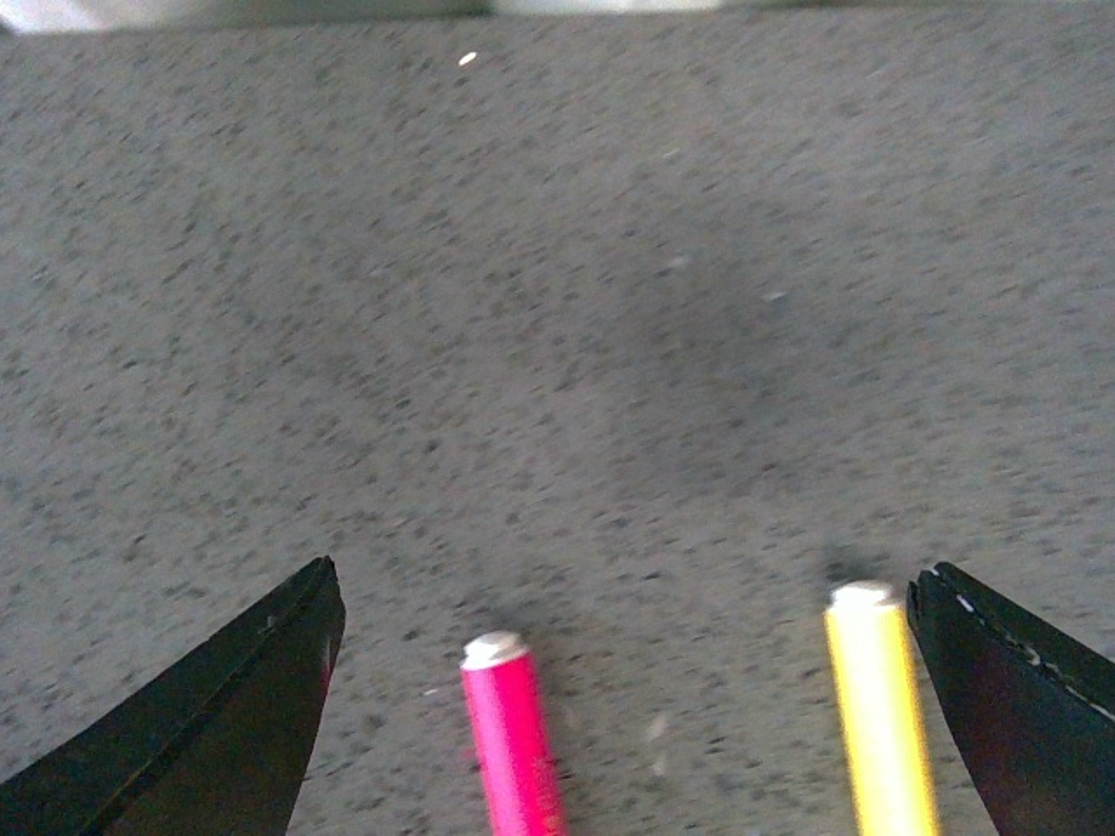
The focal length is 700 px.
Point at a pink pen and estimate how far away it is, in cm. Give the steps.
Pixel: (497, 669)
Edges: (475, 744), (544, 731)
Size in the image = sqrt((544 - 475)^2 + (744 - 731)^2) = 70 px
Physical size: about 1.5 cm
Distance from the camera = focal length * physical size / size in the image = 700 * 1.5 / 70 = 15.0 cm
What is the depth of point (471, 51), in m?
0.190
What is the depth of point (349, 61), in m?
0.192
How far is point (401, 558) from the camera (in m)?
0.168
